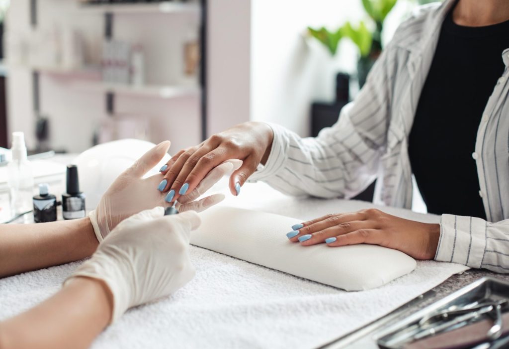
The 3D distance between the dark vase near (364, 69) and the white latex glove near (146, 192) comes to 1.4 m.
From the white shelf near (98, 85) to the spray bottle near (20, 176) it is 1.6 m.
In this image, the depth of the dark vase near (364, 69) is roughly 2.4 m.
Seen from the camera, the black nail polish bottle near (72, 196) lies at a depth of 1.2 m.
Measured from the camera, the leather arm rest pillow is 1.1 m away.
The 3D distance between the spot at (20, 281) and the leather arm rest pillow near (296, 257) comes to 0.3 m.
